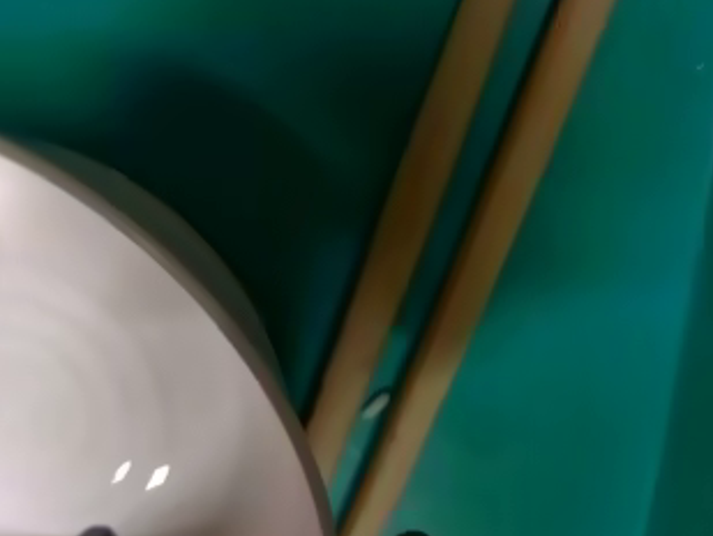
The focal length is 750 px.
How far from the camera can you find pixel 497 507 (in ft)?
0.438

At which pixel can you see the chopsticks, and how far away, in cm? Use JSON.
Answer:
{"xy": [490, 183], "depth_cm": 11.7}

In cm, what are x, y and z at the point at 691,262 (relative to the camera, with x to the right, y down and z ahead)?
(4.9, -0.1, 12.0)

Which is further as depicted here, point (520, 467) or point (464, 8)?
point (520, 467)

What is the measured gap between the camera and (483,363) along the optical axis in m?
0.126

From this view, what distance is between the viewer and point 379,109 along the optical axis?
115 millimetres

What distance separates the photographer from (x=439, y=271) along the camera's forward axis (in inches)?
4.76

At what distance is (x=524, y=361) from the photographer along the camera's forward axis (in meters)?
0.126

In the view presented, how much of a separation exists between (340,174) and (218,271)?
0.081ft

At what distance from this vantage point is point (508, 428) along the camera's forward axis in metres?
0.129

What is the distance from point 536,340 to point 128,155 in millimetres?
72

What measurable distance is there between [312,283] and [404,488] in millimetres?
41

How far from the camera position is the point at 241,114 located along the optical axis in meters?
0.115

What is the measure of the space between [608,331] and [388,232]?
0.038 meters

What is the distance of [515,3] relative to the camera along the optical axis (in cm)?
11.0

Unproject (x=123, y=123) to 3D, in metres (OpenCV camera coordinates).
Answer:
(-0.037, -0.023, 0.116)
